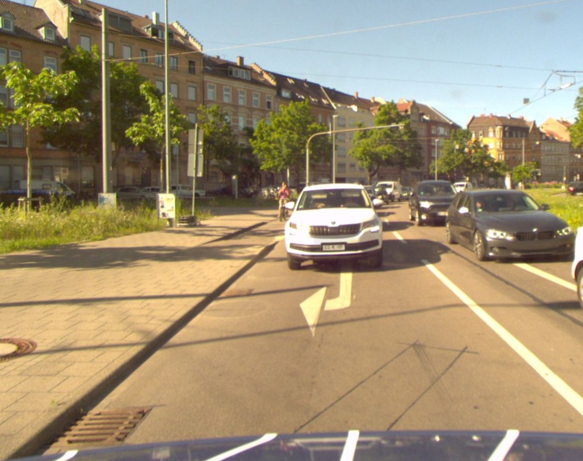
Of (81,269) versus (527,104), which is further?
(527,104)

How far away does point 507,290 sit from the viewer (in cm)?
693

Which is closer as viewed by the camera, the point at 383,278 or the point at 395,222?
the point at 383,278

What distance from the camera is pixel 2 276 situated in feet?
30.2

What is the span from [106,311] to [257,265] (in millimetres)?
4529

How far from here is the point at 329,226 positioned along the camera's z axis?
8.50 m

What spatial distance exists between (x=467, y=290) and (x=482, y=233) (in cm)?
200

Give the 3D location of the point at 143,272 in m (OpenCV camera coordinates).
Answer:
(-2.67, 0.77, 9.41)

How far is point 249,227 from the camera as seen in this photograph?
19513 millimetres

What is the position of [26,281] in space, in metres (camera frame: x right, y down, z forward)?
(-4.35, 0.82, 8.72)

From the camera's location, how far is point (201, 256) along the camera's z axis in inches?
452

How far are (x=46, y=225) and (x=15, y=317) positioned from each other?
340 inches

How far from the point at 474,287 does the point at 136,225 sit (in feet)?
40.8

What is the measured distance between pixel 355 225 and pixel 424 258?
2.60m

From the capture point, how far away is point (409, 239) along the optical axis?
13.8 metres

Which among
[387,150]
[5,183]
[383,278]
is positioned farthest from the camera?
[387,150]

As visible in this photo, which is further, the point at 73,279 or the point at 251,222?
the point at 251,222

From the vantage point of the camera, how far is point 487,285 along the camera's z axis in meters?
7.40

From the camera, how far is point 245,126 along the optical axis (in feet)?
220

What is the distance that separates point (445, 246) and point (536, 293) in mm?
5481

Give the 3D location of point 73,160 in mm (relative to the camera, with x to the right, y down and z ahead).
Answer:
(-21696, -7287, 51168)

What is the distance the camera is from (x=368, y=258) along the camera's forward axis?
8.43 m

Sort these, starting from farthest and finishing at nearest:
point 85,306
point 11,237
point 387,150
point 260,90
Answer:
point 260,90
point 387,150
point 11,237
point 85,306
